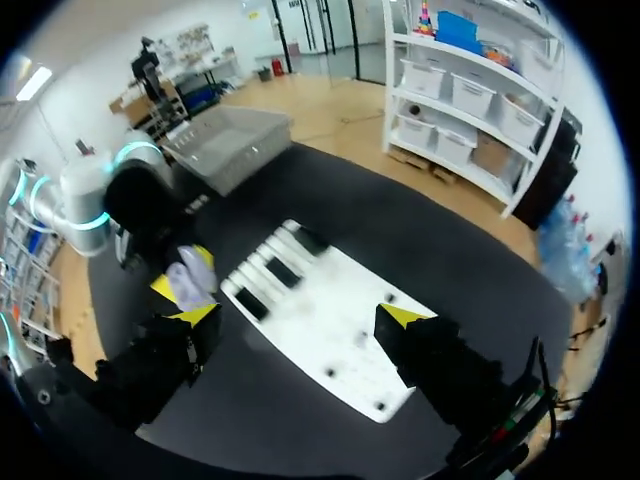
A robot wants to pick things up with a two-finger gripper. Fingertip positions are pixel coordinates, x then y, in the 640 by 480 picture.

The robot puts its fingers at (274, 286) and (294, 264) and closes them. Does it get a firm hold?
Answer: Yes

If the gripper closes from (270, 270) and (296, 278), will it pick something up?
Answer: No

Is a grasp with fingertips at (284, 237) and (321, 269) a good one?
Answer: No

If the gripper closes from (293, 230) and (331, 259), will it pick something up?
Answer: Yes

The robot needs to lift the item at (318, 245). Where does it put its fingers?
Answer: [[300, 257], [320, 233]]

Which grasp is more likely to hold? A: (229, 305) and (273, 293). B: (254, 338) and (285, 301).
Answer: A

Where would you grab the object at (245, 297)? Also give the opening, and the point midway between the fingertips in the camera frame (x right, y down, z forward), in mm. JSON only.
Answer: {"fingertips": [[243, 316], [265, 294]], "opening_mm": 43, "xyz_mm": [-71, 97, 268]}

